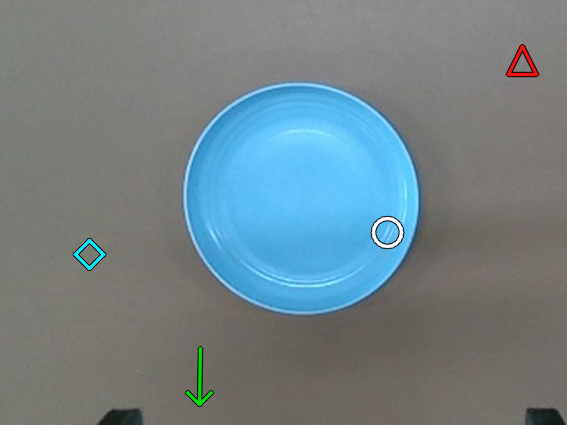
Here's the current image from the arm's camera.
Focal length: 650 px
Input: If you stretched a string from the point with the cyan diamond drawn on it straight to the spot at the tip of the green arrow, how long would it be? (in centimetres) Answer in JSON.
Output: {"result_cm": 17.0}
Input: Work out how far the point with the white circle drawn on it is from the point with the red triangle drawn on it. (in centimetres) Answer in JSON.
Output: {"result_cm": 18.6}
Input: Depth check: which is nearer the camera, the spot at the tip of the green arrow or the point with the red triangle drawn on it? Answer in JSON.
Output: {"result": "point with the red triangle drawn on it"}
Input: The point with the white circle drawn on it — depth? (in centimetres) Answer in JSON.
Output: {"result_cm": 55.3}
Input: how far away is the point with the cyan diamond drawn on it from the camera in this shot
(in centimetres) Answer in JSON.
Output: {"result_cm": 61.1}
